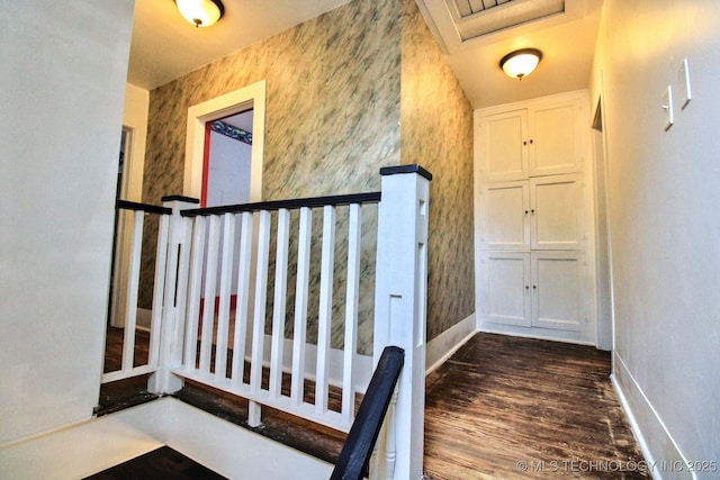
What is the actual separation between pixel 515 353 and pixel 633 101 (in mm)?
1996

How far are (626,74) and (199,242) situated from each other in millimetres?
2400

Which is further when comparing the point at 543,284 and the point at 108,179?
the point at 543,284

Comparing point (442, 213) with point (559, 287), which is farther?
point (559, 287)

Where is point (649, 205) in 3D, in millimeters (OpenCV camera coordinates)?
(1182, -142, 1271)

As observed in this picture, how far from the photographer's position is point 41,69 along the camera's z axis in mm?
1245

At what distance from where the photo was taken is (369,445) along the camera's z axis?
2.65ft

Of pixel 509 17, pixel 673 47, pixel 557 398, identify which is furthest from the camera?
pixel 509 17

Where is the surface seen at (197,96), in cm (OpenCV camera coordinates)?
(-157, -139, 301)

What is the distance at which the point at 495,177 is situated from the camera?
136 inches

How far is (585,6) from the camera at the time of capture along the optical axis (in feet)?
6.88

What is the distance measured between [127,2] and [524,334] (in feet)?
12.8

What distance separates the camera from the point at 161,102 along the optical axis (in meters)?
3.32

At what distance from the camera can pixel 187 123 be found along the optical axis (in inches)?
120

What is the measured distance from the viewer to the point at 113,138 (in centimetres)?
144

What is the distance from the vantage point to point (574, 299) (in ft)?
9.91

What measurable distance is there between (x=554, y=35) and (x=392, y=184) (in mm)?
2352

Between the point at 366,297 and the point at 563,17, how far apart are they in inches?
94.4

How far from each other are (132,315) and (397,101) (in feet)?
6.26

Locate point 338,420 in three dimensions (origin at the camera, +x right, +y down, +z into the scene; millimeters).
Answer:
(-83, 687, 1181)

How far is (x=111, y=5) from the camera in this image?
1.44 m

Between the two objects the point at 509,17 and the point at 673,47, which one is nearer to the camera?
the point at 673,47

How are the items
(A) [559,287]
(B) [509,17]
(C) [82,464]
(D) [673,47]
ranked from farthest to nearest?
(A) [559,287] → (B) [509,17] → (C) [82,464] → (D) [673,47]
